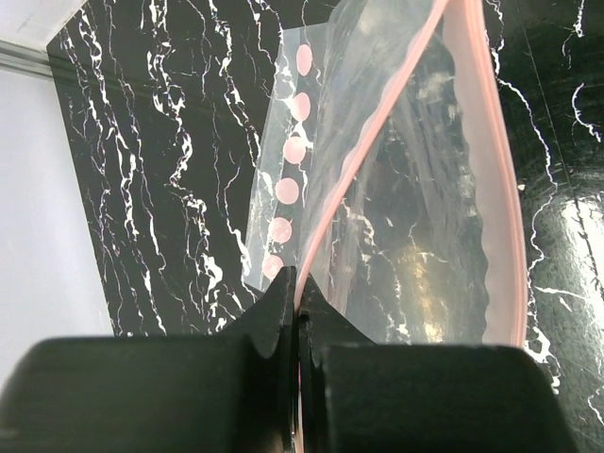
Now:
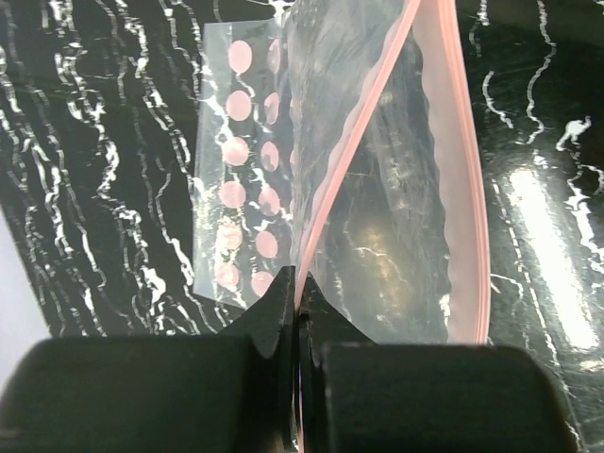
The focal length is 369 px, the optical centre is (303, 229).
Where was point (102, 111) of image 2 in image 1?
[182, 105]
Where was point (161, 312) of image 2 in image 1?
[216, 300]
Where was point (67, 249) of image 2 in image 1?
[134, 232]
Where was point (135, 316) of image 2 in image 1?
[190, 301]
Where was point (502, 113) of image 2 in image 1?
[590, 126]
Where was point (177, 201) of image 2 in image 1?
[244, 194]
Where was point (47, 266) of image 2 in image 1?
[114, 246]
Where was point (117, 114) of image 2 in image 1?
[198, 109]
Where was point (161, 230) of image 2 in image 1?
[226, 221]
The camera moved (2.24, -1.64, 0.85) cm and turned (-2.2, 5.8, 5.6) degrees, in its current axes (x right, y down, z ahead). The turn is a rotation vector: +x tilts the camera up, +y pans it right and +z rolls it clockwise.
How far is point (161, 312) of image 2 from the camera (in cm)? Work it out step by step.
Same point in image 1: (216, 300)
Lens distortion: small
With the camera's turn undone = (216, 300) rotated by (2.2, -5.8, -5.6) degrees = (183, 297)
Parallax in x = 183 - 161 = 22 px
Pixels from centre = 183 - 303 = -120 px
Depth = (focal length × move right - pixels from centre × move ahead) / parallax = (369 × 2.24 - (-120) × 0.85) / 22 = (826.56 - (-102)) / 22 = 928.56 / 22 = 42.2 cm
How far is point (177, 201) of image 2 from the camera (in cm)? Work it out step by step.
Same point in image 1: (244, 194)
Lens distortion: small
With the camera's turn undone = (244, 194) rotated by (2.2, -5.8, -5.6) degrees = (201, 187)
Parallax in x = 201 - 177 = 24 px
Pixels from centre = 201 - 303 = -102 px
Depth = (focal length × move right - pixels from centre × move ahead) / parallax = (369 × 2.24 - (-102) × 0.85) / 24 = (826.56 - (-86.7)) / 24 = 913.26 / 24 = 38.1 cm
